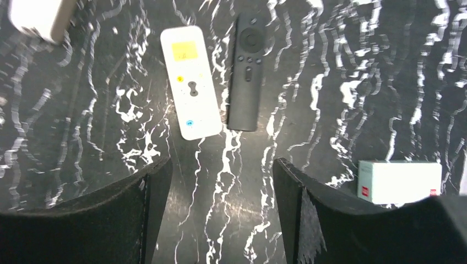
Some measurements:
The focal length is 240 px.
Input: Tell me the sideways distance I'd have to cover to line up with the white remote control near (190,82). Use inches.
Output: 1.6 inches left
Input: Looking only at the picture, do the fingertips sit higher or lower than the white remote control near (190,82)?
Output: Lower
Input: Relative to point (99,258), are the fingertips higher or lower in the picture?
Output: Higher
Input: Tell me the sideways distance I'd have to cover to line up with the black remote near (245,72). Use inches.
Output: 1.0 inches right
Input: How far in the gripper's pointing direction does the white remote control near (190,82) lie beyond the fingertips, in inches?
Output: Approximately 5.7 inches
